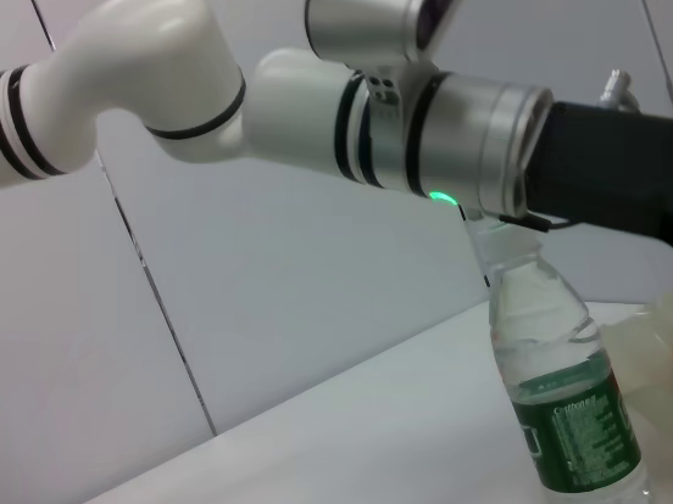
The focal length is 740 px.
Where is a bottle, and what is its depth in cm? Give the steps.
Pixel: (549, 350)
Endpoints: (509, 394), (609, 359)
Apparent span = sqrt((609 - 509)**2 + (394 - 359)**2) = 106 px
Actual span ~ 5.8 cm
Distance = focal length * actual span / apparent span = 740 * 5.8 / 106 = 40.5 cm
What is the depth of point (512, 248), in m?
0.402
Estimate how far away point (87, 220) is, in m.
0.823
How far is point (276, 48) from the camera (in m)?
0.909
